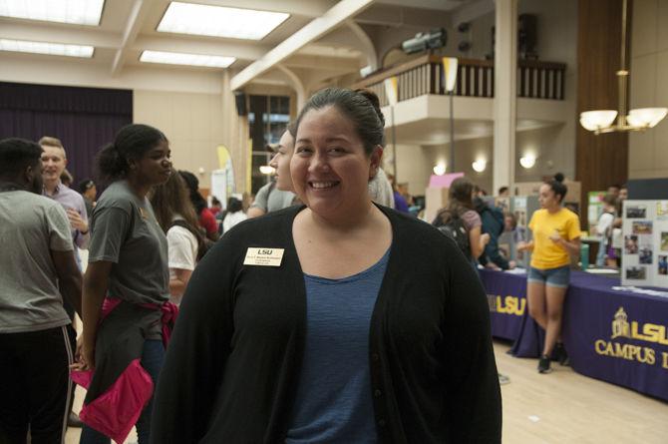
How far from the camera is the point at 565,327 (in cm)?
502

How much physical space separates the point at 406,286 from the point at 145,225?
4.23 ft

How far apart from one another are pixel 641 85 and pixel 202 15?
28.1ft

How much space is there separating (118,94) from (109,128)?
1.07 m

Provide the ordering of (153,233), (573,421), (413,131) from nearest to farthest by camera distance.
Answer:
(153,233) → (573,421) → (413,131)

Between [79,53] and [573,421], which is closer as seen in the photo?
[573,421]

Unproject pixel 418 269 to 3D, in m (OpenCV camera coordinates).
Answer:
(0.17, 0.10, 1.22)

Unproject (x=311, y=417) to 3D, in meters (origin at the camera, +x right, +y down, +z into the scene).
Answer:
(-0.04, 0.37, 1.18)

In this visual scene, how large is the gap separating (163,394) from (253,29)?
1361 centimetres

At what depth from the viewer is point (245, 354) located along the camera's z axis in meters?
1.19

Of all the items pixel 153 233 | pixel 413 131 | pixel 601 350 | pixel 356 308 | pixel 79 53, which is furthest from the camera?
pixel 79 53

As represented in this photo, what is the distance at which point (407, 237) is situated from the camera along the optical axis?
1.28 meters

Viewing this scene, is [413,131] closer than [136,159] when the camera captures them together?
No

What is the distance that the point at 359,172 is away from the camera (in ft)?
4.04

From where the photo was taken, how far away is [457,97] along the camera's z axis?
10555mm

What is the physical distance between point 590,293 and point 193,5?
389 inches

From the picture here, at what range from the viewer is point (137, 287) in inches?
85.3

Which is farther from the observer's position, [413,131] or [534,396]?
[413,131]

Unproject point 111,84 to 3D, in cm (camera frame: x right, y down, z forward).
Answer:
(-639, -395, 1769)

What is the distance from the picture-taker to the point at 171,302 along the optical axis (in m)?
2.48

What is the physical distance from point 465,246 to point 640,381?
5.12 feet

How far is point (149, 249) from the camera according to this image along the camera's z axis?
2180 millimetres

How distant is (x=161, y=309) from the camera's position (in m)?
2.24
